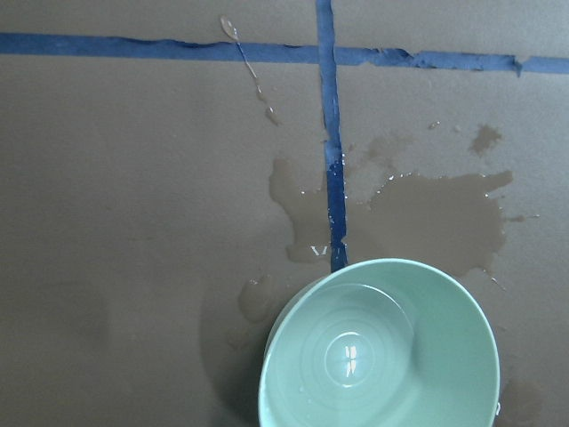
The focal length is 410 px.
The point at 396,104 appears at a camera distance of 23.7cm.
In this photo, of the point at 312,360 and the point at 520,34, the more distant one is the point at 520,34.
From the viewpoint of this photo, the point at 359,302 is 22.4cm away.
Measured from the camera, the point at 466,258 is 24.7cm away.
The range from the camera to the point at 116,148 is 20.0cm.
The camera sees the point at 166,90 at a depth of 20.6cm.
